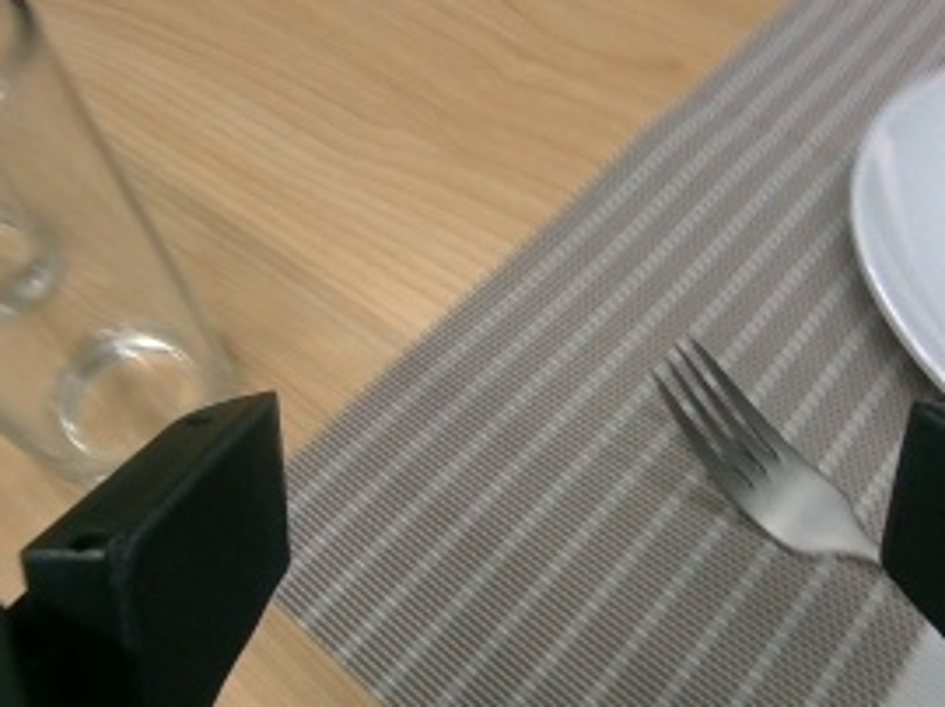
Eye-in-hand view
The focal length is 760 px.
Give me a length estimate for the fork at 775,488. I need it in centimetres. Roughly 6.6 cm.
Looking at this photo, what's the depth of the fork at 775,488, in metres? Roughly 0.193 m from the viewpoint.
